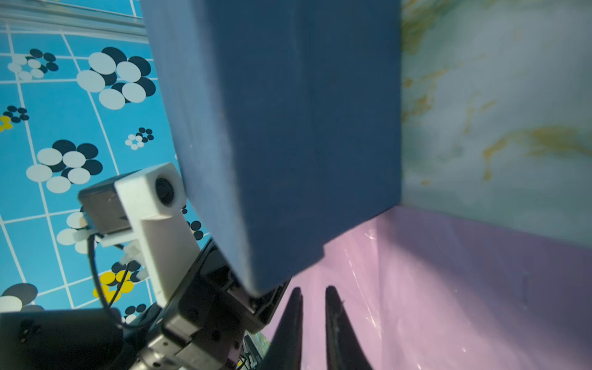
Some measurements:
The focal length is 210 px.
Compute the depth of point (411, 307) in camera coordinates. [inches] 4
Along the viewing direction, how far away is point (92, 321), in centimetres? 15
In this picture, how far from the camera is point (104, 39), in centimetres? 50
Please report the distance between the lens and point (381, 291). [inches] 5
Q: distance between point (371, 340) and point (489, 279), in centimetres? 10
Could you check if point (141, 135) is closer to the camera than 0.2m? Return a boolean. false
